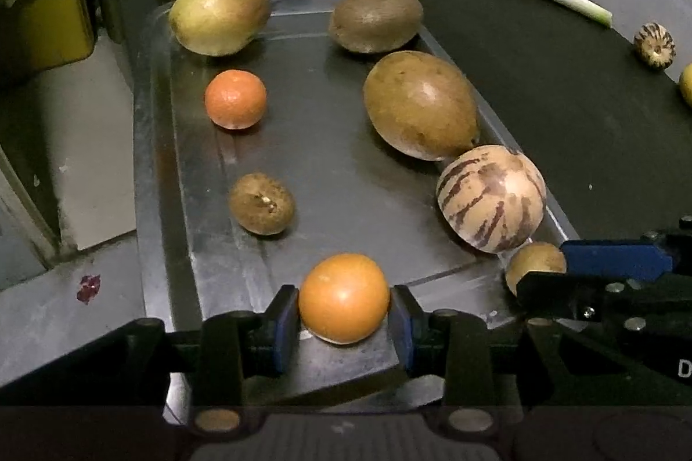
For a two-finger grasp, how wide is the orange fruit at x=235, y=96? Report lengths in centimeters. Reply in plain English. Measured across, the orange fruit at x=235, y=96 comes to 3.4 centimeters.
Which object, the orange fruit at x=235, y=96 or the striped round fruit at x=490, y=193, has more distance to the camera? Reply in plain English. Of the orange fruit at x=235, y=96 and the striped round fruit at x=490, y=193, the camera is farther from the orange fruit.
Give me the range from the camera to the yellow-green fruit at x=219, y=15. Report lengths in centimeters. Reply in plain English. The distance from the camera to the yellow-green fruit at x=219, y=15 is 24.1 centimeters.
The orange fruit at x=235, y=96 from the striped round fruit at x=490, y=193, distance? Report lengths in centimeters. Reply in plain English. As the crow flies, the orange fruit at x=235, y=96 to the striped round fruit at x=490, y=193 is 13.7 centimeters.
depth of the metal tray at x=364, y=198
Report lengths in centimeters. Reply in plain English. Relative to the camera, the metal tray at x=364, y=198 sits at a depth of 22.2 centimeters.
